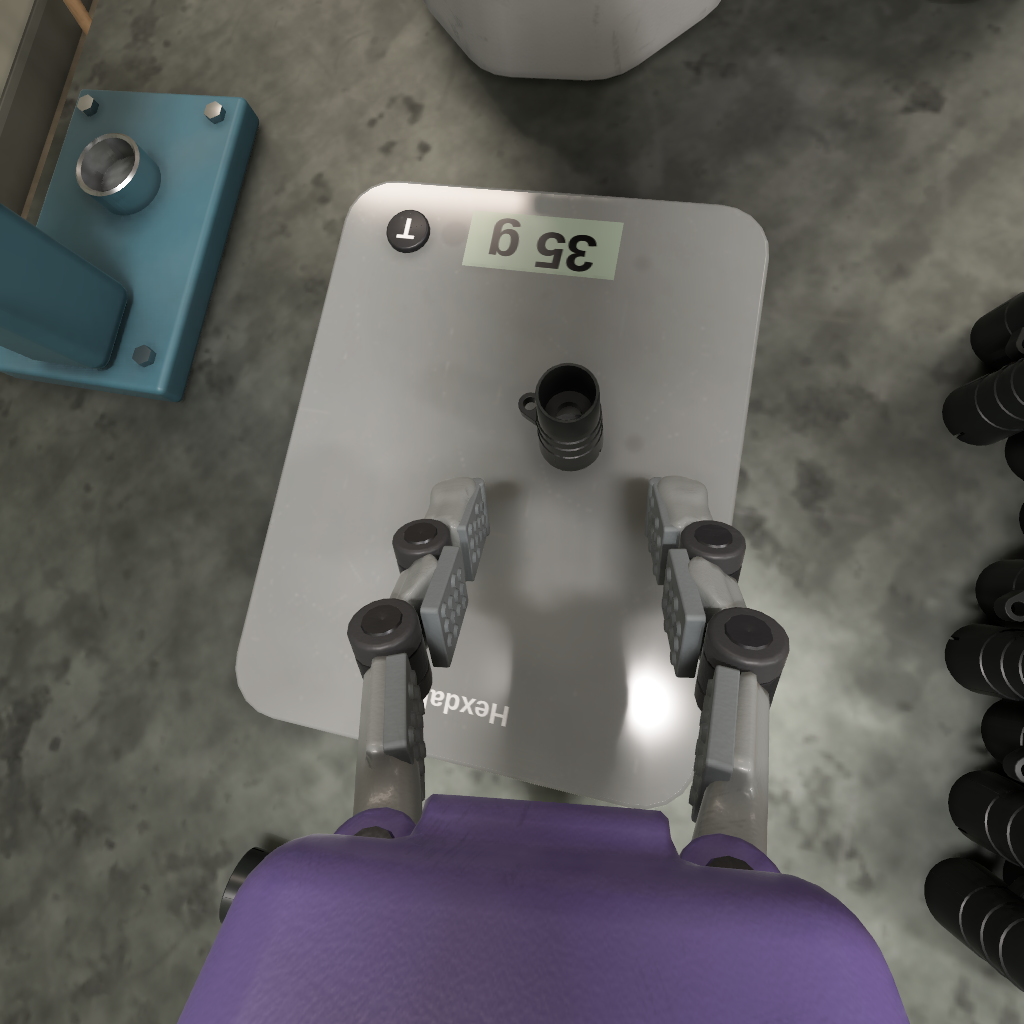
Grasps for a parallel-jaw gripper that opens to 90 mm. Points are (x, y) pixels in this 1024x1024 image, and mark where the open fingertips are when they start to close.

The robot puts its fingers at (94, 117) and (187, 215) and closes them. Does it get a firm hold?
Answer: Yes

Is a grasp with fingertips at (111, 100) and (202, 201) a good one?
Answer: No

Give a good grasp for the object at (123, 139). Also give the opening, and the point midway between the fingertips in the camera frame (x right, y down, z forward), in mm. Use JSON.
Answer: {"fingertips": [[84, 223], [164, 137]], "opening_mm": 53, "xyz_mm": [-175, -150, 240]}

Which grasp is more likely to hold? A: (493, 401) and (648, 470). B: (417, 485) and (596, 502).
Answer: A

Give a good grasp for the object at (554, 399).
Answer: [[509, 439], [633, 423]]

